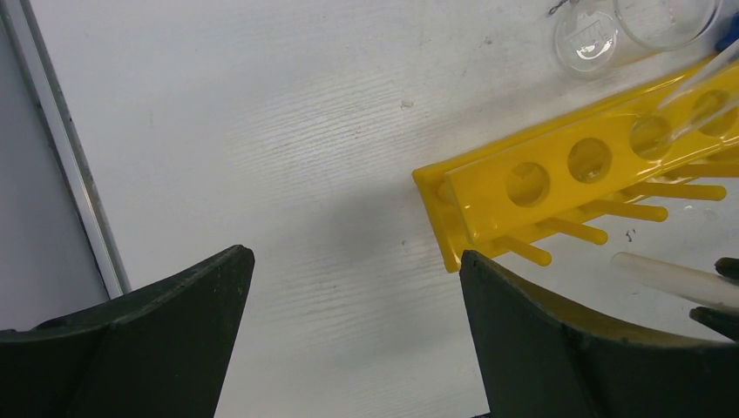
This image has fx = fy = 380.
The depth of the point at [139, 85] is 25.8 centimeters.
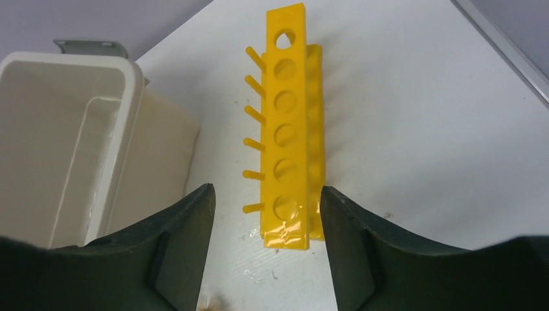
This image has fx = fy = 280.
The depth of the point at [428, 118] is 30.1 centimeters.
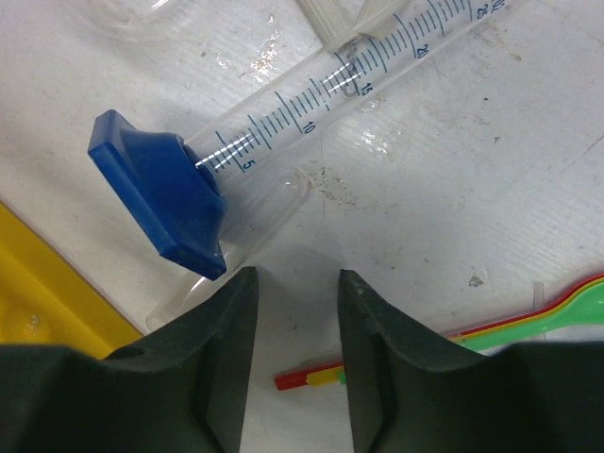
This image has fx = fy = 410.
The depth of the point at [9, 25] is 14.0 centimeters.
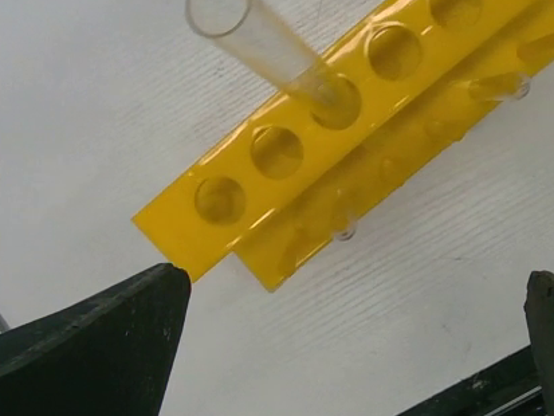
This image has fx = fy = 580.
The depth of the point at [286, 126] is 24.6 centimeters.
